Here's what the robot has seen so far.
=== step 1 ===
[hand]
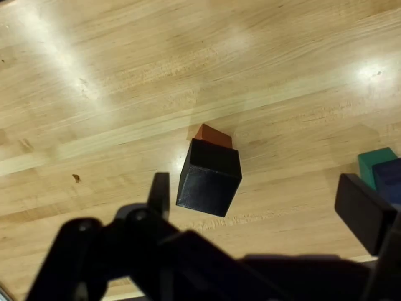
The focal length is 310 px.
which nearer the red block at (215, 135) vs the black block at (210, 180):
The black block
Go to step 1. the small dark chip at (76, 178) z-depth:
52 centimeters
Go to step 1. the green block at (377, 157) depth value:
45 centimeters
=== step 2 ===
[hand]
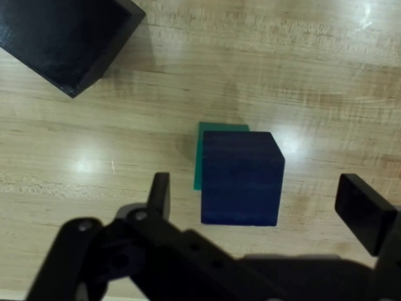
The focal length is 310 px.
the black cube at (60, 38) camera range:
18 centimeters
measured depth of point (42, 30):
18 centimeters
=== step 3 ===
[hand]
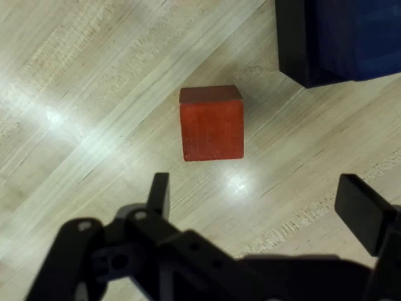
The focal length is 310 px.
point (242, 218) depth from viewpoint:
34 centimeters
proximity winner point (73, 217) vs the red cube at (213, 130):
The red cube at (213, 130)
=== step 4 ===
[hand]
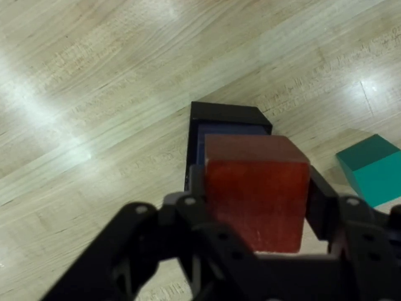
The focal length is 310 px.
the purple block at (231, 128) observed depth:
24 centimeters
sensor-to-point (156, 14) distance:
28 centimeters
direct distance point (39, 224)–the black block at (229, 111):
26 centimeters
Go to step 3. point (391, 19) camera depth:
15 centimeters
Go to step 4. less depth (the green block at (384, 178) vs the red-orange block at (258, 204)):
The red-orange block
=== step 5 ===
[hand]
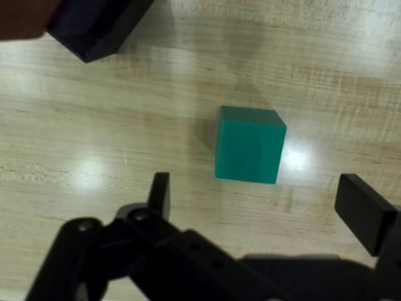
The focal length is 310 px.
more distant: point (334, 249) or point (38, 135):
Point (334, 249)
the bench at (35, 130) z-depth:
26 centimeters
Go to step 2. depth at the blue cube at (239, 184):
19 centimeters
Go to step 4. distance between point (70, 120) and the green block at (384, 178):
31 centimeters
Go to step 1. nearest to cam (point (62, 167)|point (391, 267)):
Point (391, 267)
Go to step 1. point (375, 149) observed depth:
47 centimeters
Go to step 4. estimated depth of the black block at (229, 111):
28 centimeters
